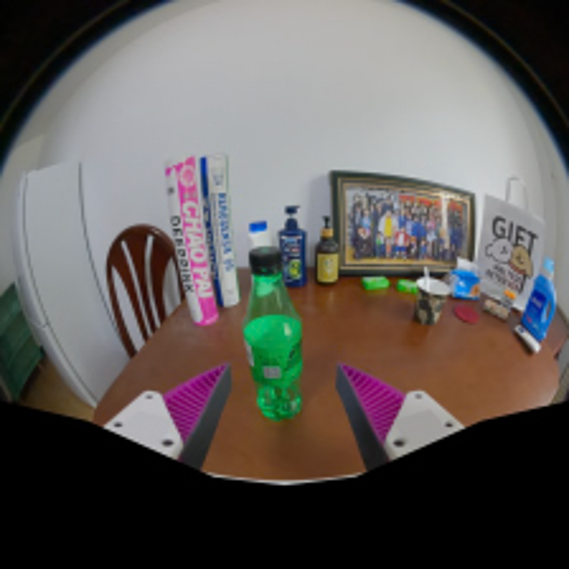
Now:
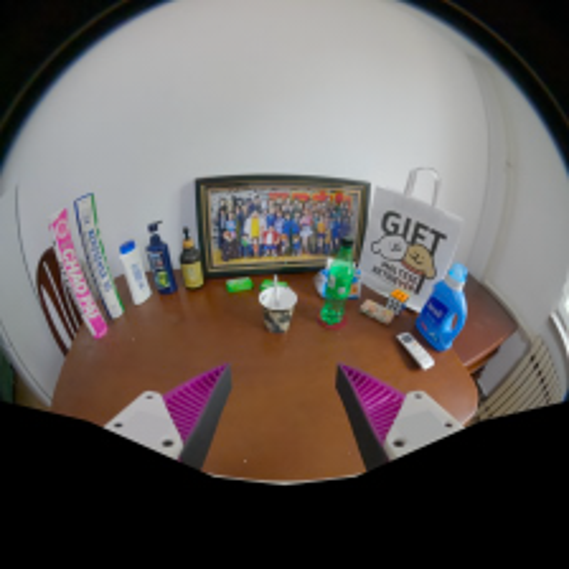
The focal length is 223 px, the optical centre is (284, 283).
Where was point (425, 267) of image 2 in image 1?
[526, 267]
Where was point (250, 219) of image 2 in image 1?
[384, 218]
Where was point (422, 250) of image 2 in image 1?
[523, 250]
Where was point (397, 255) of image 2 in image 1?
[505, 257]
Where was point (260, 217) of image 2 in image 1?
[393, 217]
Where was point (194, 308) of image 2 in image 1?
[333, 302]
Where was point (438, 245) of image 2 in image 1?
[533, 245]
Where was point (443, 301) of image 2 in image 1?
[542, 291]
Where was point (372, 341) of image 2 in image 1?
[500, 333]
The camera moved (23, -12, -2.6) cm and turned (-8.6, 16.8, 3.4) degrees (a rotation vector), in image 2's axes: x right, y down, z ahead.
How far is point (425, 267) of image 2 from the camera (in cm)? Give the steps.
Same point in image 1: (526, 267)
Lens distortion: too large to triangulate
Depth ≈ 58.7 cm
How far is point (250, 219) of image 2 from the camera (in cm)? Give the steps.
Same point in image 1: (384, 218)
Lens distortion: too large to triangulate
Depth ≈ 72.3 cm
